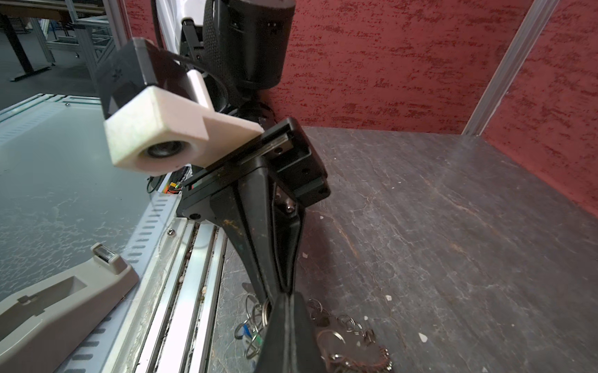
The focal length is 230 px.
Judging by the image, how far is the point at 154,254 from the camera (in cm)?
30.6

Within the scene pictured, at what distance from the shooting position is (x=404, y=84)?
0.69 m

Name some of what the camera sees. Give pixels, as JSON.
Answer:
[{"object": "chain", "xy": [371, 360]}]

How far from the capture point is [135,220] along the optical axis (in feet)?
1.12

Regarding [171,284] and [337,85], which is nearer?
[171,284]

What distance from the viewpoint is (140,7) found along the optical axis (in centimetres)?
50.5

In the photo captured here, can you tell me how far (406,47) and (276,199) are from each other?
66.1 centimetres

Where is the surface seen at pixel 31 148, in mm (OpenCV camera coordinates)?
(-530, -70, 431)

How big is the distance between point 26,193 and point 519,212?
86.6cm

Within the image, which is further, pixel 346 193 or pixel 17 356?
pixel 346 193

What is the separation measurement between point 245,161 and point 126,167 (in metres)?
0.08

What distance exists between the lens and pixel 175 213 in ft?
1.19

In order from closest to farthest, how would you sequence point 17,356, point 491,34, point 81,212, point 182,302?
1. point 17,356
2. point 182,302
3. point 81,212
4. point 491,34

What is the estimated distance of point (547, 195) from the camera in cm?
54.1

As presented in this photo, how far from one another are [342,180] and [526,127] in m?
0.56

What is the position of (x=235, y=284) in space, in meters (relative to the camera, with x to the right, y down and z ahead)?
(-0.080, 0.113, 0.294)

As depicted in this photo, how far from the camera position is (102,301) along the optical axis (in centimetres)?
23.6

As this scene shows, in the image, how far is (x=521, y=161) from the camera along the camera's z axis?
2.184 ft
